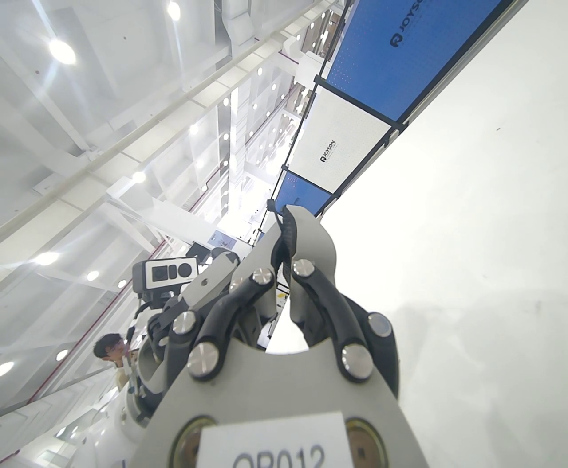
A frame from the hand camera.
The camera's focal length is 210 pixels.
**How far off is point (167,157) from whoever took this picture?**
roughly 5.84 m

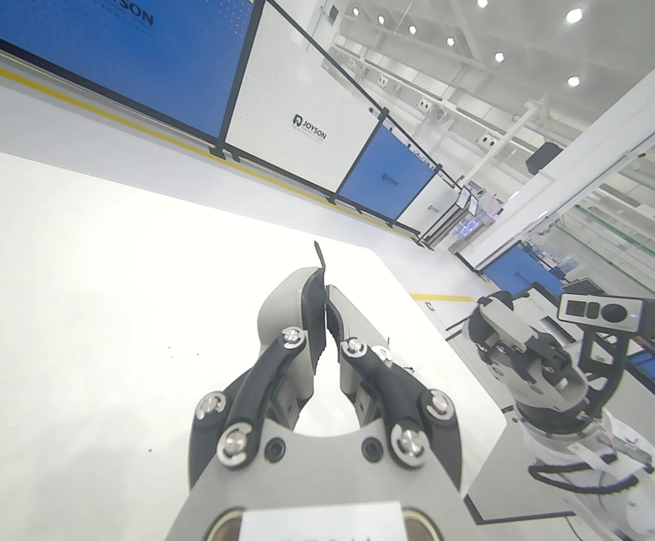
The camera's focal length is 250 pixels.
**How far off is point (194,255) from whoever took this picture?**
roughly 0.35 m

